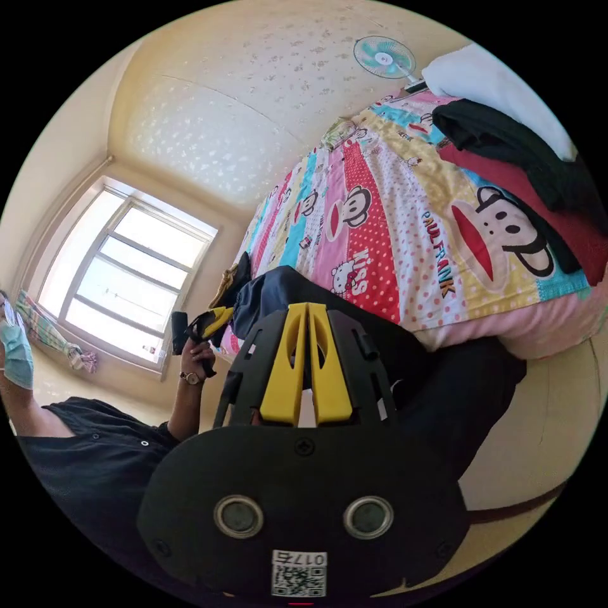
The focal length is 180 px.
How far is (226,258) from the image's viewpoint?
2.11m

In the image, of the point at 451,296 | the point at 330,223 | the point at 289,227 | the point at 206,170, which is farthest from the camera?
the point at 206,170

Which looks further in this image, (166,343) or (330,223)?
(166,343)

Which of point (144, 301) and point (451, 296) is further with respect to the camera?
point (144, 301)

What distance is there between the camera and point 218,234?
6.842 feet

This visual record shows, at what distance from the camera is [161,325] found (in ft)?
5.60

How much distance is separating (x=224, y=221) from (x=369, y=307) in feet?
8.27

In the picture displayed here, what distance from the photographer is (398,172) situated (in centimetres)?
39.6

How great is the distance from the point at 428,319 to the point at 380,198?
375mm

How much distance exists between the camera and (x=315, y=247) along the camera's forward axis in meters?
0.57

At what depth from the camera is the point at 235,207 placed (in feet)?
6.73

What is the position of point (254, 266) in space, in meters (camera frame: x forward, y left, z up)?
(1.066, 0.310, 0.281)

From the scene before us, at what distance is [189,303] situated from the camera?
1807mm

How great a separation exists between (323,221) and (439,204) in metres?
0.40

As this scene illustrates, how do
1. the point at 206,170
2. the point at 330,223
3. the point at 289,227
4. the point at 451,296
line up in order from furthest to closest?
the point at 206,170, the point at 289,227, the point at 330,223, the point at 451,296

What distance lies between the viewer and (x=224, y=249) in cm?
210.9

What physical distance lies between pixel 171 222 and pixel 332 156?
2.26m

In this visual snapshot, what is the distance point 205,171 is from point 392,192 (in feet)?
7.43

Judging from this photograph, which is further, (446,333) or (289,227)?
(289,227)

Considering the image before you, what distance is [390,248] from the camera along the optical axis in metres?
0.34

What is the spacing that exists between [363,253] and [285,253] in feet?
1.38

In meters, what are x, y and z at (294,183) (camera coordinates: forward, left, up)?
(1.168, 0.079, 0.988)

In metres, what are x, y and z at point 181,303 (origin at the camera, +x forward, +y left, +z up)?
(1.753, 1.410, 0.088)
